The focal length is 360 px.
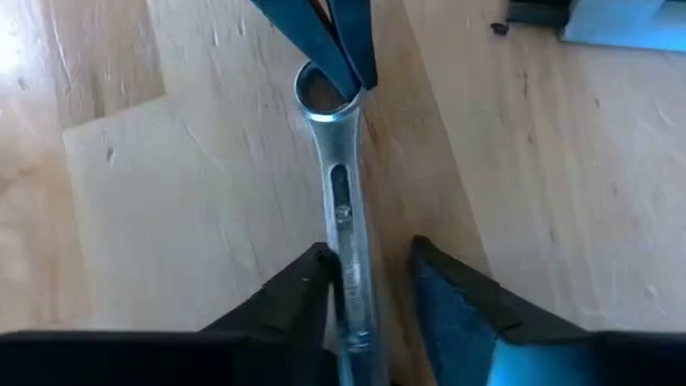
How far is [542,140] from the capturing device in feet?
0.256

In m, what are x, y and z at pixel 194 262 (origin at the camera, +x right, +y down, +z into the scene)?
(-0.039, 0.018, 0.094)

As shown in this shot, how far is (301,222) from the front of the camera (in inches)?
3.38

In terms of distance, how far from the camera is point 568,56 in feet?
0.256

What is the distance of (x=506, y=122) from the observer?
79 millimetres

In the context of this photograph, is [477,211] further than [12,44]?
No

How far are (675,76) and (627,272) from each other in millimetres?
43

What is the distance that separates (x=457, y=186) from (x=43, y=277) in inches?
4.53

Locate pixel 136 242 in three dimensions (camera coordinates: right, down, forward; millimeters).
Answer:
(-57, 14, 98)

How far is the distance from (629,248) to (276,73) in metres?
0.087

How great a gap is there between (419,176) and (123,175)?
0.081 m

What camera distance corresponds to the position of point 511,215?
80 mm

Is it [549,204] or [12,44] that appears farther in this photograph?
[12,44]

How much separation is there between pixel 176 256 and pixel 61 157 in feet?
0.152

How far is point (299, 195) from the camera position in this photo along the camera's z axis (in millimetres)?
86

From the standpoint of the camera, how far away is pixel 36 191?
0.102 metres

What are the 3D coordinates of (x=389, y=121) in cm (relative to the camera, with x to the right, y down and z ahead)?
(1.1, -1.7, 8.4)

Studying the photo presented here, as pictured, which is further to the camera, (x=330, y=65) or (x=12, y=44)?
(x=12, y=44)

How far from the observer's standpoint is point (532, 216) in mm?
79

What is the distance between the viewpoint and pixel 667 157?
0.248 feet

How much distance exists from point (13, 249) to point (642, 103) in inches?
6.44
